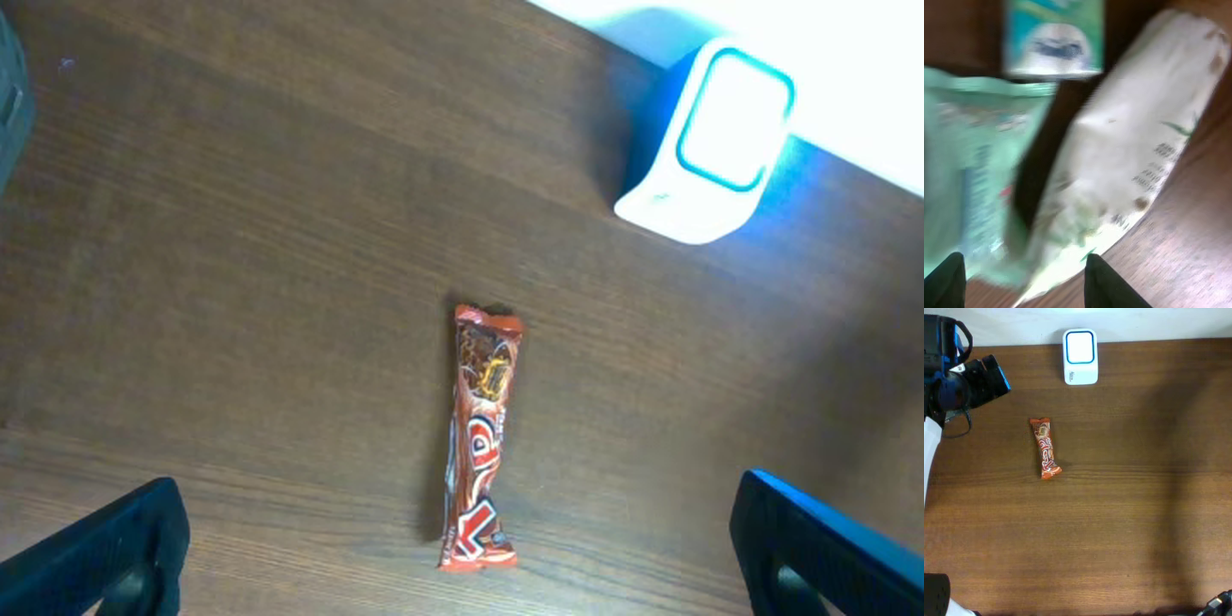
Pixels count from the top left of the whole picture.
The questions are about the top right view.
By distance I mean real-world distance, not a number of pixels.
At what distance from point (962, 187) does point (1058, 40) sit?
99mm

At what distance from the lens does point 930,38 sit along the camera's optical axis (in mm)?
176

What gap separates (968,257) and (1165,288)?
0.160 m

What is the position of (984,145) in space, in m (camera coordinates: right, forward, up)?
(-0.051, 0.163, 0.005)

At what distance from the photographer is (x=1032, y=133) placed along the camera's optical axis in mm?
181

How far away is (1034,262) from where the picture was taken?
0.160 m

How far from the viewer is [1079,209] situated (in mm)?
171

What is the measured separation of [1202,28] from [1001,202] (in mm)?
153

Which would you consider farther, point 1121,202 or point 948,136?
point 1121,202

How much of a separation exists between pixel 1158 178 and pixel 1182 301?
12.0cm

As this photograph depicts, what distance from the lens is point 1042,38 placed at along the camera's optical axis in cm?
17.3

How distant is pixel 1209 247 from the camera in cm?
25.5

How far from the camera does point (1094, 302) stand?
8.2 centimetres

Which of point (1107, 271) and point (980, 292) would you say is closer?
point (1107, 271)

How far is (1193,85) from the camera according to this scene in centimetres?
19.2

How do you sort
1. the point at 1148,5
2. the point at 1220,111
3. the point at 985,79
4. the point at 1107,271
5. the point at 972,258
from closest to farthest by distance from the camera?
the point at 1107,271 → the point at 972,258 → the point at 985,79 → the point at 1148,5 → the point at 1220,111

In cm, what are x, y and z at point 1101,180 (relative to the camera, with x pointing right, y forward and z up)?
(1.3, 17.9, -1.5)
